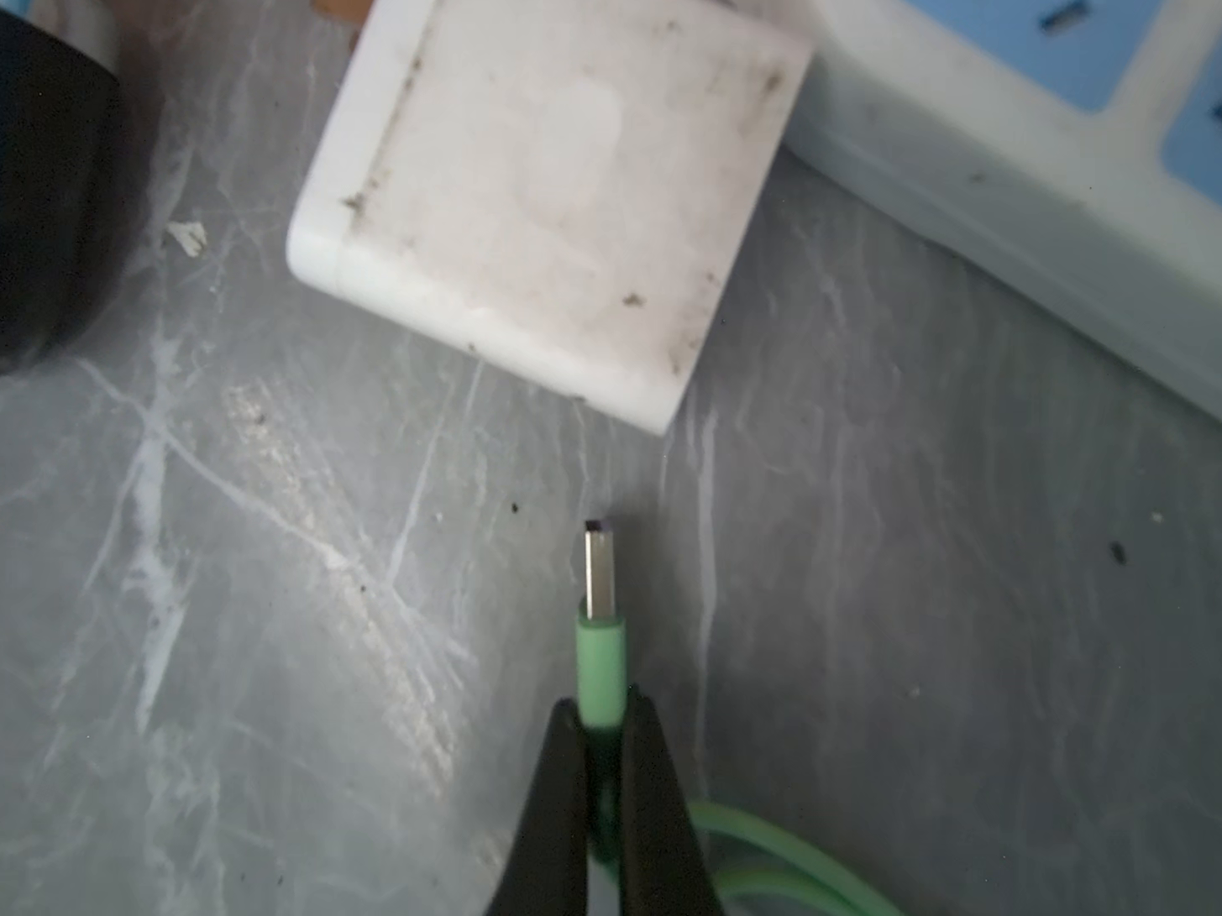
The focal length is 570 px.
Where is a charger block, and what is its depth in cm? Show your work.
Position in the image: (564, 107)
Opposite edges: (344, 81), (741, 239)
Size in the image = √((741 − 344)² + (239 − 81)²) = 427 px
Physical size ≈ 5.5 cm
Depth = focal length × physical size / size in the image = 570 × 5.5 / 427 = 7.3 cm
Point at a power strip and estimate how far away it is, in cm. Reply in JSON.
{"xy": [1130, 102], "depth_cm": 7.4}
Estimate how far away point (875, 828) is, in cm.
10.1
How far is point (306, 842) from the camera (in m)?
0.103
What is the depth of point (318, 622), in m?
0.104
